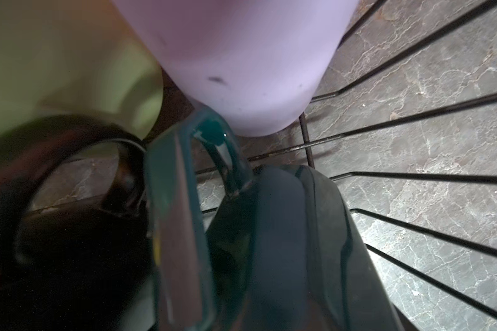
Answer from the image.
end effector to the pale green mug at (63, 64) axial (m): 0.016
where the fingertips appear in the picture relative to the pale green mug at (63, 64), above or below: below
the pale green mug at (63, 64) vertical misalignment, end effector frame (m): up: 0.090
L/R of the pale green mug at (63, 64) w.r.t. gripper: left
